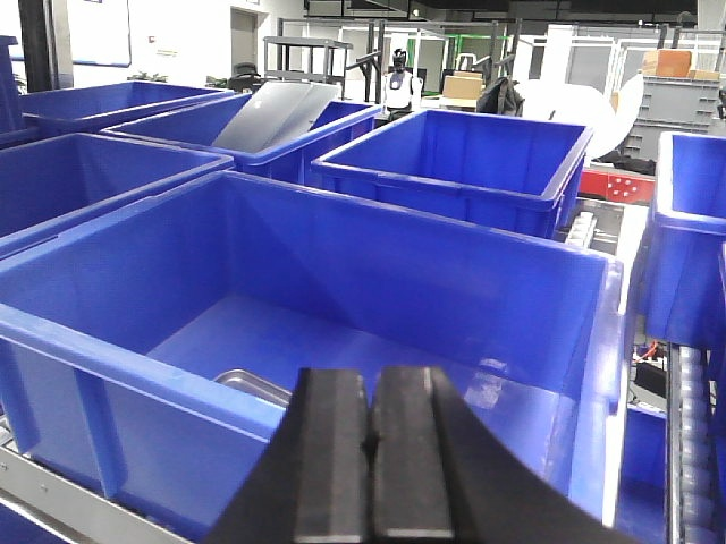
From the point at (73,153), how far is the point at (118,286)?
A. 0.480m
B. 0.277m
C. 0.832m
A
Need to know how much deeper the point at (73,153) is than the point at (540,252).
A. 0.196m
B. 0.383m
B
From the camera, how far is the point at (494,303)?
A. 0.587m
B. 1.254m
A
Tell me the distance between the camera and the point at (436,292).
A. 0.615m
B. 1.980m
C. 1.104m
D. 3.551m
A
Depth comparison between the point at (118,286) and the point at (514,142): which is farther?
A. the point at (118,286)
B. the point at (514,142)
B
